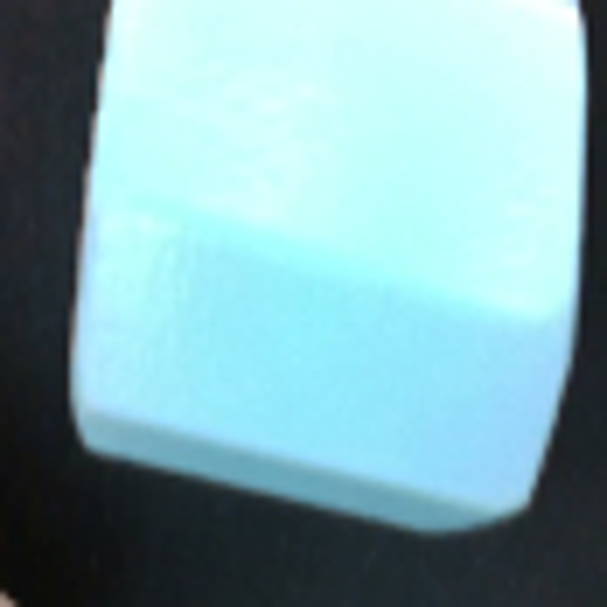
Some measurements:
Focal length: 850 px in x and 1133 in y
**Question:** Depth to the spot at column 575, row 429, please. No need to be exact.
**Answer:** 144 millimeters

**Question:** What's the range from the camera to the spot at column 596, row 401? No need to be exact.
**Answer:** 142 millimeters

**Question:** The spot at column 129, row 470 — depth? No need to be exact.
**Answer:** 151 millimeters

